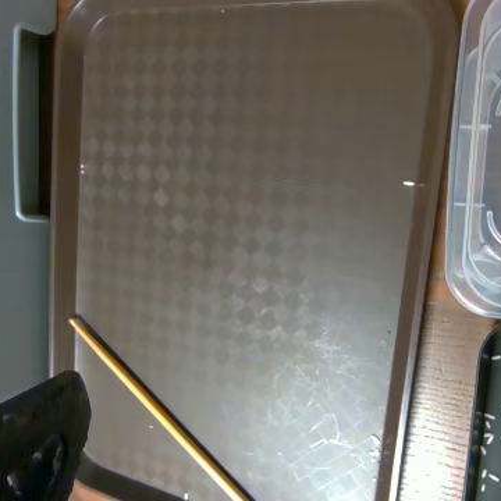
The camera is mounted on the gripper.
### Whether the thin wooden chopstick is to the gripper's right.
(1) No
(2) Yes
(1)

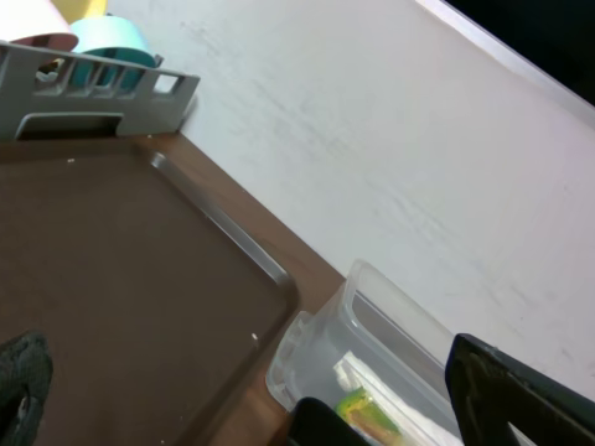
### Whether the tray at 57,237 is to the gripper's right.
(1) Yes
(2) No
(2)

